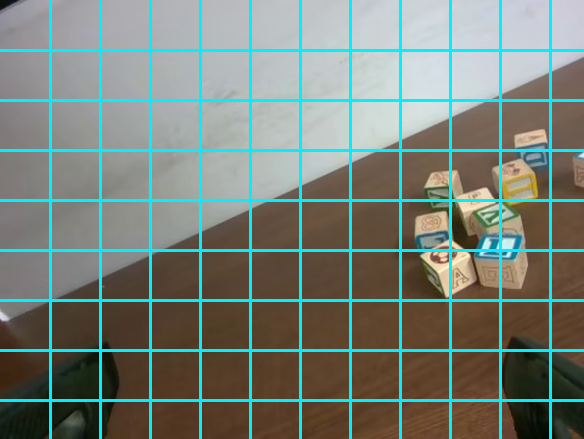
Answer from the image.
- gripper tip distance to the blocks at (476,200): 12 inches
